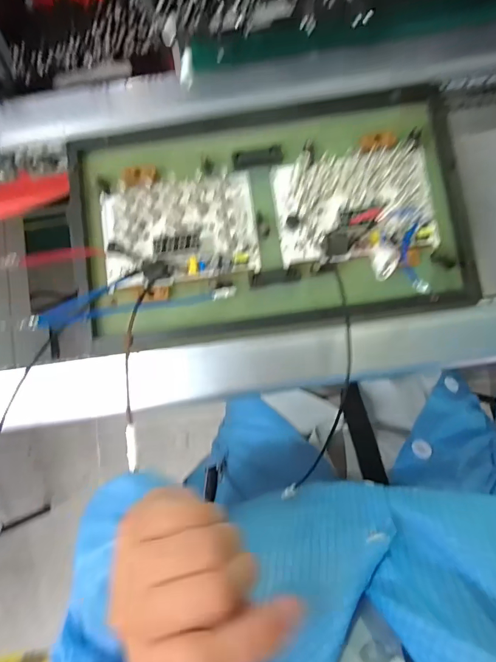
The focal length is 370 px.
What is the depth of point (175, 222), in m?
0.320
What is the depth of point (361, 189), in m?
0.317
